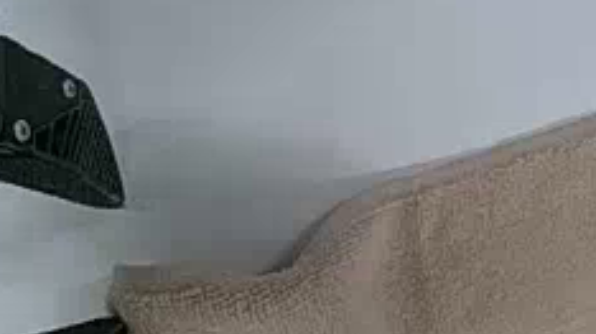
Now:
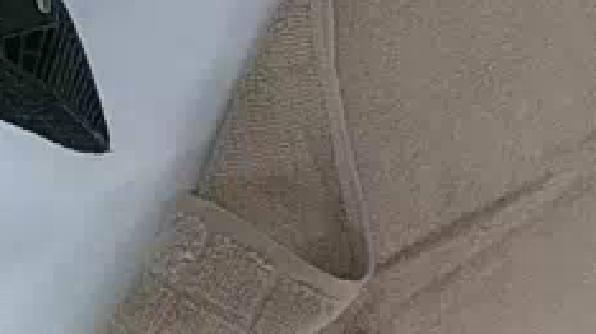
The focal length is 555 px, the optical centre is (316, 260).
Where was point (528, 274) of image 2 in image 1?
out of view
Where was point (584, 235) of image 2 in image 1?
out of view
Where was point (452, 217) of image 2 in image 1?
out of view
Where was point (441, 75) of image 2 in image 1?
out of view
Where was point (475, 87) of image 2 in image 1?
out of view
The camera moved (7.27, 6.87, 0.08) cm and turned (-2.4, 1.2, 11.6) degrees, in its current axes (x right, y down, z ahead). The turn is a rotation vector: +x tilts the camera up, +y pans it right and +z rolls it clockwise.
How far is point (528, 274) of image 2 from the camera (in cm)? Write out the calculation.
Match in image 1: out of view, so can't triangulate
Depth ~ 30.2 cm
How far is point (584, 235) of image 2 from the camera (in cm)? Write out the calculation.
Match in image 1: out of view, so can't triangulate
Depth ~ 30.5 cm
